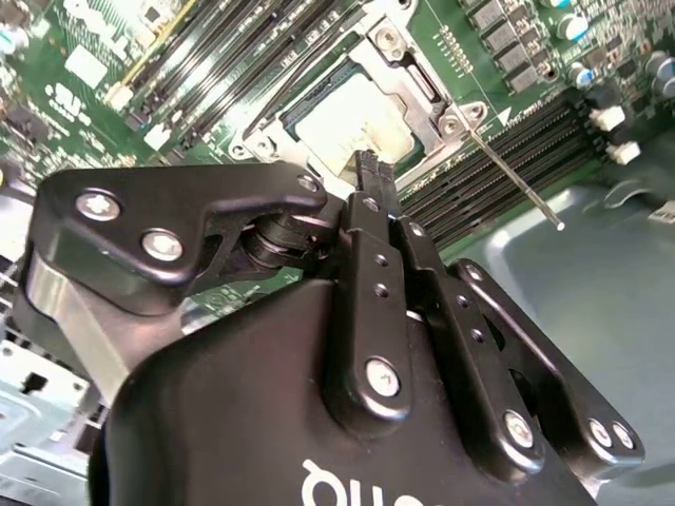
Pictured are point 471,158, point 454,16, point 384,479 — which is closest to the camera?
point 384,479

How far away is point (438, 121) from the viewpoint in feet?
0.607

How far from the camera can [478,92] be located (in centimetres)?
18.2

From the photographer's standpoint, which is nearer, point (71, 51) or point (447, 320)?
point (447, 320)

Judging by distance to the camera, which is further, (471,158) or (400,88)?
(471,158)

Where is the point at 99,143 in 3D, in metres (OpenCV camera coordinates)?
(-0.112, -0.051, 0.197)

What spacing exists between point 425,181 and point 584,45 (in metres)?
0.085

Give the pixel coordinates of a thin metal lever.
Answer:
[515,174]

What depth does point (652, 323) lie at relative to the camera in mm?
152

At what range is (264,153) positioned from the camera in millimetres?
193

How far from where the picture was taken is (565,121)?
0.187 metres

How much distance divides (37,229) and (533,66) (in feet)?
0.589

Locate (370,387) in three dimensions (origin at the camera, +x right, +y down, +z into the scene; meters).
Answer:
(0.005, 0.021, 0.064)

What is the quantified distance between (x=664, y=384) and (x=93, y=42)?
249 millimetres

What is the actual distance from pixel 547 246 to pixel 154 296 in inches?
7.45

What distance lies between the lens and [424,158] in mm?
197

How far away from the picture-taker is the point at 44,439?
20.2cm

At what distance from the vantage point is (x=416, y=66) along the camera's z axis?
17.3 centimetres

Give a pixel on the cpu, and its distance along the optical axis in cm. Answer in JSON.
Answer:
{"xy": [353, 124], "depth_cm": 18.3}
